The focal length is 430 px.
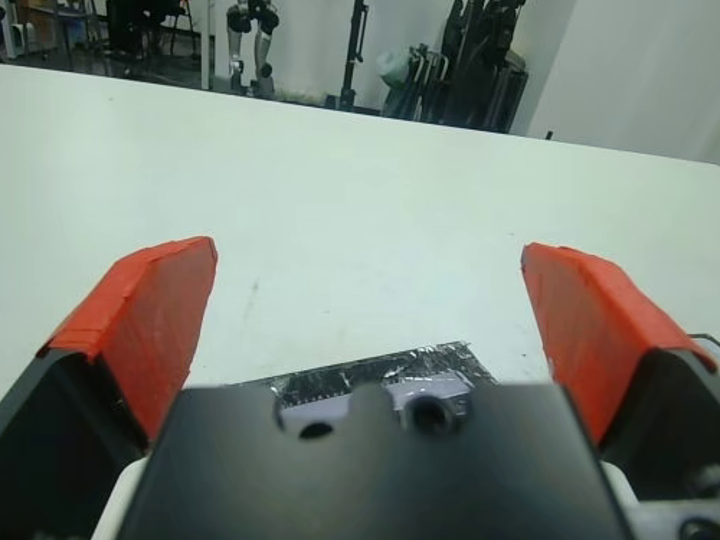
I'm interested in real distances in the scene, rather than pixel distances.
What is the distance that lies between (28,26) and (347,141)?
2.87 m

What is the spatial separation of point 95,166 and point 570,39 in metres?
2.70

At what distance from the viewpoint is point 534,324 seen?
10.72 inches

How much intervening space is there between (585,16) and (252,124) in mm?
2533

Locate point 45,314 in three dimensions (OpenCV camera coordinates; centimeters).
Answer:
(-14.3, 2.0, 20.0)

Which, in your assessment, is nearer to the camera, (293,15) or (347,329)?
(347,329)

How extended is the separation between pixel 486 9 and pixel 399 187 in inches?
82.39

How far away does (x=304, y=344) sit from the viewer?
0.22m

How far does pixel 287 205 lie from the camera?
34.2cm

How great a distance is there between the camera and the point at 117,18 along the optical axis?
285.2 cm

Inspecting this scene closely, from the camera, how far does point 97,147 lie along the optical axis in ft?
1.18

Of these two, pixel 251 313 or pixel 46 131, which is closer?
pixel 251 313

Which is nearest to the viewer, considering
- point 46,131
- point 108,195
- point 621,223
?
point 108,195

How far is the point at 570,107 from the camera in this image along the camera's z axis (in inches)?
100.38

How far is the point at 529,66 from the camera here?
2613 millimetres

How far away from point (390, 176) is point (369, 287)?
205 millimetres

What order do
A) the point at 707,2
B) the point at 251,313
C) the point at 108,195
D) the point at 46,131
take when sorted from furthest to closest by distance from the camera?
the point at 707,2 → the point at 46,131 → the point at 108,195 → the point at 251,313

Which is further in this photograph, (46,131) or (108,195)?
(46,131)

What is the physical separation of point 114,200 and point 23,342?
136 millimetres

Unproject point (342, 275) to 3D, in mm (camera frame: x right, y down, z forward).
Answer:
(-11, 4, 276)

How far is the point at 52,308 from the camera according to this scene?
0.20 metres

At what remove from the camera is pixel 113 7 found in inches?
111.10

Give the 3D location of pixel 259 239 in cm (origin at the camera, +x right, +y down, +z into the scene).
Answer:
(-6.6, -2.0, 29.1)
